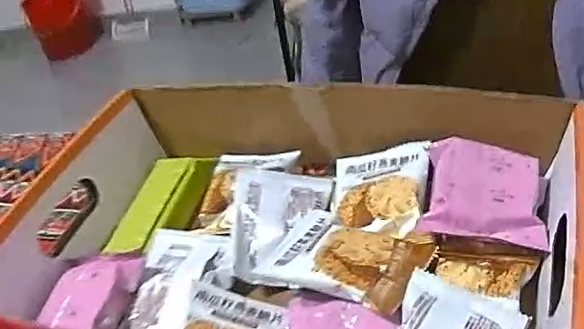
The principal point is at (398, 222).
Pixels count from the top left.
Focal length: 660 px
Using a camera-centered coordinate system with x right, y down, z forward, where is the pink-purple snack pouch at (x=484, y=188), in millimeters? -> 56, -34, 381
